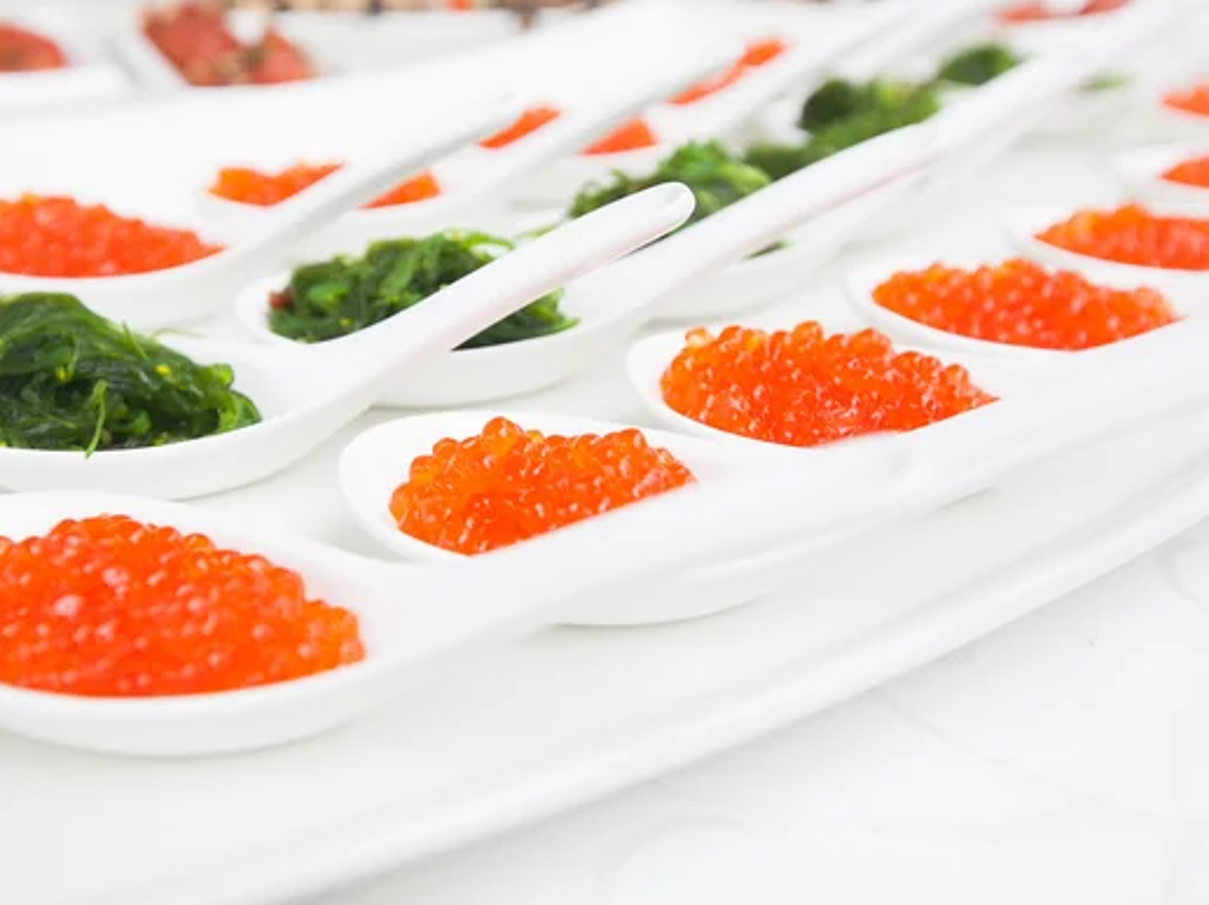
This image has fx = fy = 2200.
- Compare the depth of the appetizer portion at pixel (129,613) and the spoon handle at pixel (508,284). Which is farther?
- The spoon handle.
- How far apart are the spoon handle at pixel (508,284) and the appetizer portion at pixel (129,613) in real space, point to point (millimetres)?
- 69 mm.
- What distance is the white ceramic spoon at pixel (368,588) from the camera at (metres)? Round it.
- 0.21 m.
